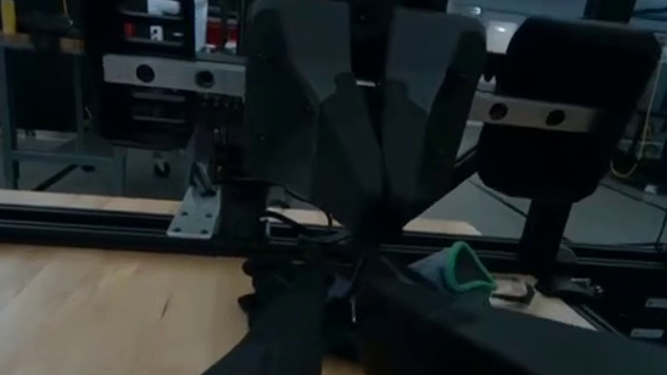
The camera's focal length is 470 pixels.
Q1. The point at column 160, row 313 or the point at column 440, row 187, which one's closer?
A1. point at column 440, row 187

Q2. The point at column 10, row 48 or the point at column 127, row 96, which one's closer?
A2. point at column 127, row 96

Q3. The point at column 446, row 66 or the point at column 168, row 216, which one's closer?
A3. point at column 446, row 66

Q4. Q: distance between the point at column 127, row 96 and the point at column 440, row 187, in centimetres? Leave out the unit.
A4. 11.9

Q5. What's the depth to the point at column 301, row 211, in centimetres? Leave out the unit.
A5. 63.7

